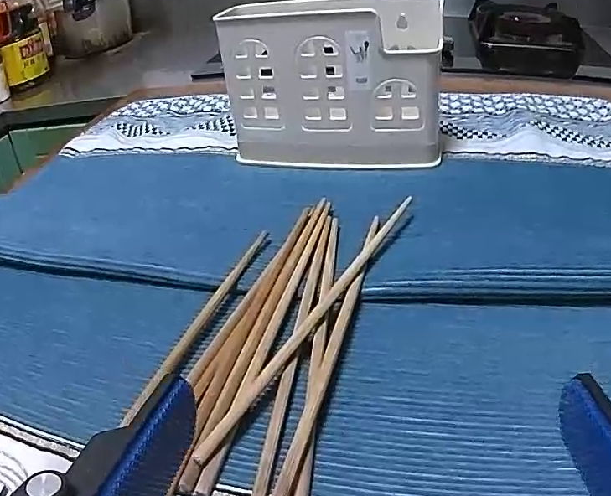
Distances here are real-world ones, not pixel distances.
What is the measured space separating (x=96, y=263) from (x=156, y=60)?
30.09 inches

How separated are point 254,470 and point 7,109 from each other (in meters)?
1.008

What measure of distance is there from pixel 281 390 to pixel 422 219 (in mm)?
178

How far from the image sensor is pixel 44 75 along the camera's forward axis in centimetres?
105.4

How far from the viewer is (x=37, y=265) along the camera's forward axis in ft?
1.307

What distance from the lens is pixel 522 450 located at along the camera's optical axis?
222 mm

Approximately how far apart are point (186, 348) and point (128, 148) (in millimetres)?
343

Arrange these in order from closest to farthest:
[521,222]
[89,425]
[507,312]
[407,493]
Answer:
[407,493] → [89,425] → [507,312] → [521,222]

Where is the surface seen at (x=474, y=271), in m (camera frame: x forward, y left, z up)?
(0.311, -0.106, -0.015)

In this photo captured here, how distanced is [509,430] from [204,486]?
153 mm

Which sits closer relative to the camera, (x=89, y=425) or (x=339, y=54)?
(x=89, y=425)

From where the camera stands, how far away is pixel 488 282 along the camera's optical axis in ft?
0.995

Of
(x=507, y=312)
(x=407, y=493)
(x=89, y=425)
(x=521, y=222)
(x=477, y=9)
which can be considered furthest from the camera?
(x=477, y=9)

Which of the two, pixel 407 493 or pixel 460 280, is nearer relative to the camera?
pixel 407 493

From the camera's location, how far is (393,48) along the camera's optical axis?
42.6 centimetres

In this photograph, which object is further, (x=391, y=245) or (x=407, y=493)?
(x=391, y=245)

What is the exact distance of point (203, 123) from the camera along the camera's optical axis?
23.35 inches

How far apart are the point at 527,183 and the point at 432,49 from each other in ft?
0.458

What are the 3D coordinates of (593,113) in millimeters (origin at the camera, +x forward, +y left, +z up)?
(506, -324, 155)

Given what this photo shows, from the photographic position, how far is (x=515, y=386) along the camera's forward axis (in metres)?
0.254

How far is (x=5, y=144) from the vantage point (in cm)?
94.7

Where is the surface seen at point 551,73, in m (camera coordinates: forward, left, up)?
(0.715, -0.381, 0.279)

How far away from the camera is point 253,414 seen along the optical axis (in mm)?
266
